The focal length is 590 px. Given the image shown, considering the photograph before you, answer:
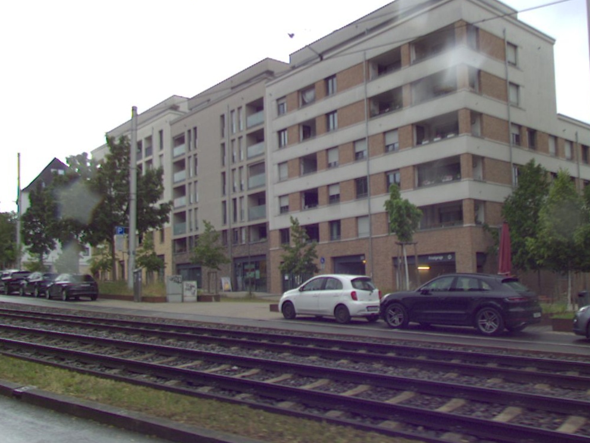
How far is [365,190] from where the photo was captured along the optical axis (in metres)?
44.9

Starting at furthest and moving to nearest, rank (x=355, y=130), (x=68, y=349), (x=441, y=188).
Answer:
(x=355, y=130) → (x=441, y=188) → (x=68, y=349)

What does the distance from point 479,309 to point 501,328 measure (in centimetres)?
76

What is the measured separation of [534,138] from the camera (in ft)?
145

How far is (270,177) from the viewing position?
5395cm

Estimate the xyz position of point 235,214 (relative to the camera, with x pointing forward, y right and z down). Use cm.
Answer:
(5846, -579, -69)

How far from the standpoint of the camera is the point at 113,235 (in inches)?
1429

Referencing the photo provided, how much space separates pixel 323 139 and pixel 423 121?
365 inches

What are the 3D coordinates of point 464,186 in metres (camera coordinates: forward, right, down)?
(37.81, 10.87, -2.19)

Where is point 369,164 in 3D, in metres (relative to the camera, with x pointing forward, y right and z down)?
(44.49, 5.59, -4.12)

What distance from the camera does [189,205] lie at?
65.3 m

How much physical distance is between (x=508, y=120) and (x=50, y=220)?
105ft

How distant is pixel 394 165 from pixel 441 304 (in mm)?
27595

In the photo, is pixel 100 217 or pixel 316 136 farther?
pixel 316 136

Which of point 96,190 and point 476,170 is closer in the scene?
point 96,190

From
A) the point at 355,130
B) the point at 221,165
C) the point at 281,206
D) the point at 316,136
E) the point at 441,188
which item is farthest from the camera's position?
the point at 221,165

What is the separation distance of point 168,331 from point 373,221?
99.0 ft

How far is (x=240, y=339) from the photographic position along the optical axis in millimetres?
13378

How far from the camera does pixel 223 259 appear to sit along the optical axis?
48307mm

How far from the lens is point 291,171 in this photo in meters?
51.7

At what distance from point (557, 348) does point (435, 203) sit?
30.5 meters

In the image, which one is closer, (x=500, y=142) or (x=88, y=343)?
(x=88, y=343)

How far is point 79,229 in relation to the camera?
1584 inches
